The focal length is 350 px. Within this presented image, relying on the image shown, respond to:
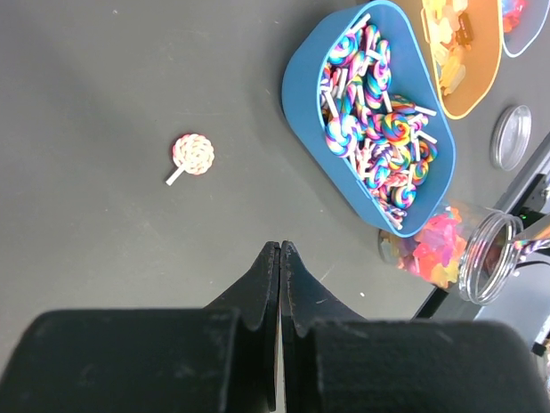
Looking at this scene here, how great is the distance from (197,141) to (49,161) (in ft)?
0.25

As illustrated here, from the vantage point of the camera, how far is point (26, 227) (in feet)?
0.56

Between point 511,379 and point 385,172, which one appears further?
point 385,172

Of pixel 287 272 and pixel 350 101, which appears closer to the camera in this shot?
pixel 287 272

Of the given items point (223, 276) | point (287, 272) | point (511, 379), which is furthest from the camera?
point (223, 276)

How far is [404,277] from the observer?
40.4 centimetres

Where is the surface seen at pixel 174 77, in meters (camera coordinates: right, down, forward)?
(-0.056, -0.072, 0.194)

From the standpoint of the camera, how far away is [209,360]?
0.105ft

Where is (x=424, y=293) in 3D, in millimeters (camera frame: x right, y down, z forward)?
(192, 112, 444)

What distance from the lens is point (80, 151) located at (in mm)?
176

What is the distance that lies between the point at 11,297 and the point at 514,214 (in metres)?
0.63

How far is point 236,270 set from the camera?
255 millimetres

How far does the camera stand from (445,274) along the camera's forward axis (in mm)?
312

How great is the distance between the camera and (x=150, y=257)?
21.4cm

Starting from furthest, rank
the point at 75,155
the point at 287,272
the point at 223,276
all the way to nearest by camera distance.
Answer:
the point at 223,276 → the point at 75,155 → the point at 287,272

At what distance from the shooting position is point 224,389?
3.4 centimetres

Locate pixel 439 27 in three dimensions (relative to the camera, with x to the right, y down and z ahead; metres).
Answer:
(0.141, -0.154, 0.294)

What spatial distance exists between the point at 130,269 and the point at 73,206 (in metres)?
0.05

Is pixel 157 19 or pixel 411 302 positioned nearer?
pixel 157 19

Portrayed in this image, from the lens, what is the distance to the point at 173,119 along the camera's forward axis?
200 mm

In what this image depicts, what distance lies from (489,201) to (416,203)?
236 mm

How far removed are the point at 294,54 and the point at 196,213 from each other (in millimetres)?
121

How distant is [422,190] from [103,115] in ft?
0.90
